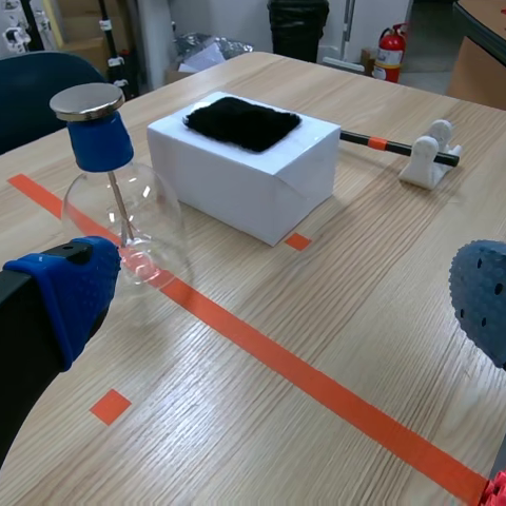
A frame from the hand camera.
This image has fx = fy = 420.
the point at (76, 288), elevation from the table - 188 mm
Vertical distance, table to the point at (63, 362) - 176 mm
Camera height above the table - 259 mm
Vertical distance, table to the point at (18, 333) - 195 mm
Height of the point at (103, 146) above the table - 128 mm
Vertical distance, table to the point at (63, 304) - 189 mm
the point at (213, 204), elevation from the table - 19 mm
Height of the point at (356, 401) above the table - 0 mm
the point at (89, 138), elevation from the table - 134 mm
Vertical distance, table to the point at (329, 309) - 0 mm
